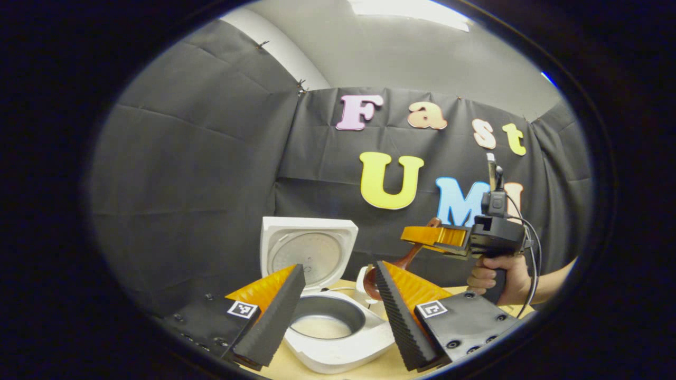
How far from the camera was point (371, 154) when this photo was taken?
3.197 feet

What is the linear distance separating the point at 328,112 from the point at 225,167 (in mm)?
810

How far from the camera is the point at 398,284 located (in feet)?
0.341

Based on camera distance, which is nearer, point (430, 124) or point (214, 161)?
point (214, 161)

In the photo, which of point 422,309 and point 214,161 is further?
point 214,161

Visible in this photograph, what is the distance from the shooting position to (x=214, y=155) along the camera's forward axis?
0.690m

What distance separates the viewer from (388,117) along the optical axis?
0.994 meters

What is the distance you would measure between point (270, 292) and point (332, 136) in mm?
1080

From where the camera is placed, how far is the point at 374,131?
1004 mm

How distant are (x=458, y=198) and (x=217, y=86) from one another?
1.547 meters

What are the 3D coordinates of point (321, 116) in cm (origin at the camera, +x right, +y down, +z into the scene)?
(-12.2, -61.5, 110.2)

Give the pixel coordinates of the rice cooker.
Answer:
(338, 338)

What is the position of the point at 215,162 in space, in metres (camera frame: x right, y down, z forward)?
(-0.641, -0.175, 0.704)

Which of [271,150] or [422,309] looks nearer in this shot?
[422,309]

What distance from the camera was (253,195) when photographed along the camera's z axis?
37.23 inches

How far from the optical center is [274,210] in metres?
1.023

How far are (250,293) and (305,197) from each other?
3.091 feet

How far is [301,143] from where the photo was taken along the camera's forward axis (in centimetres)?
108.1
